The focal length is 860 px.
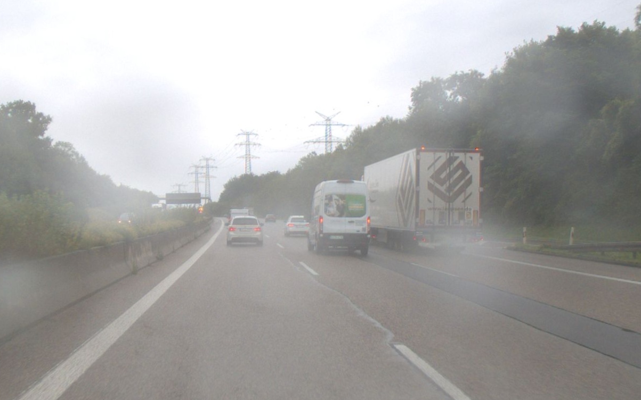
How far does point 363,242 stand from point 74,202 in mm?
17397

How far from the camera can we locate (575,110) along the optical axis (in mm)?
62785

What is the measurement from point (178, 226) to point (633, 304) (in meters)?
26.4

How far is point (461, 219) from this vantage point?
106 ft

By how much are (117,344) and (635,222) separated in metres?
48.5

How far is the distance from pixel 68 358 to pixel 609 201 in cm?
5174

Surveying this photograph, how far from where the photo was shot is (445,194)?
32353 mm

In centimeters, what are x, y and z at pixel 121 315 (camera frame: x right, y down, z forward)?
(-307, 170, 1310)

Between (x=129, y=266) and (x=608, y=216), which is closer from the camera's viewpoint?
(x=129, y=266)

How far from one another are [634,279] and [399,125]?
12598 millimetres

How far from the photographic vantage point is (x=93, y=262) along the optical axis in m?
16.5

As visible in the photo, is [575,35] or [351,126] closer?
[351,126]

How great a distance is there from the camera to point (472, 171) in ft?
107

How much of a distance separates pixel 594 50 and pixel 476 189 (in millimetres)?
34551

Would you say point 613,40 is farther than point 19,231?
Yes

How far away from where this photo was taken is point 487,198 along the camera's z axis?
3245cm

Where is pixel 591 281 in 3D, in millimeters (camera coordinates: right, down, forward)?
(6369, 1837, 20669)

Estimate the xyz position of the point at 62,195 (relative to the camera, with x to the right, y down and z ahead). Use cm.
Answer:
(-460, -8, 1509)

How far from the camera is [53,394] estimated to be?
23.5 ft

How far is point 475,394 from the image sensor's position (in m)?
7.55

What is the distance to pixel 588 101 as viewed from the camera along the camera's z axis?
202 feet

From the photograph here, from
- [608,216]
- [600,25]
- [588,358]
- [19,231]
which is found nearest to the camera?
[588,358]

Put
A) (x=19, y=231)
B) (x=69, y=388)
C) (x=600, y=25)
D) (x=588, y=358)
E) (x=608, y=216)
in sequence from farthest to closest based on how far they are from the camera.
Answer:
(x=600, y=25) > (x=608, y=216) > (x=19, y=231) > (x=588, y=358) > (x=69, y=388)
